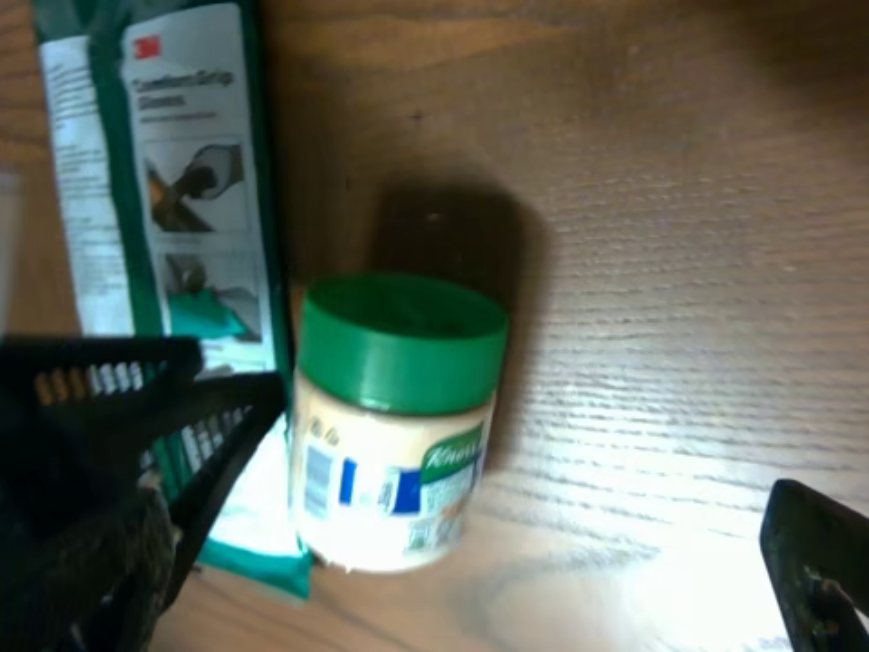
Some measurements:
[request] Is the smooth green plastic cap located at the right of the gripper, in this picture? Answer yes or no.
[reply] No.
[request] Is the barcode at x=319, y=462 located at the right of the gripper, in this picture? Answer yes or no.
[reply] No.
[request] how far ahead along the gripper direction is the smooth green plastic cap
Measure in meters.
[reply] The gripper's remaining advance to be level with the smooth green plastic cap is 0.074 metres.
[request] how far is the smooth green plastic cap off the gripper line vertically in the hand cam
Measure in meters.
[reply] Viewed through the wrist-mounted camera, the smooth green plastic cap is displaced vertically from the gripper's boresight by 0.001 metres up.
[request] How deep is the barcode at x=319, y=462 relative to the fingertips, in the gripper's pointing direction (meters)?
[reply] The approach depth from the fingertips to the barcode at x=319, y=462 is about 0.070 metres.
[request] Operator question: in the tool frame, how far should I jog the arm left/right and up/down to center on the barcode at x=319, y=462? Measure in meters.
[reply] The alignment correction needed for the barcode at x=319, y=462 in the gripper's own frame is 0.041 metres left and 0.040 metres down.
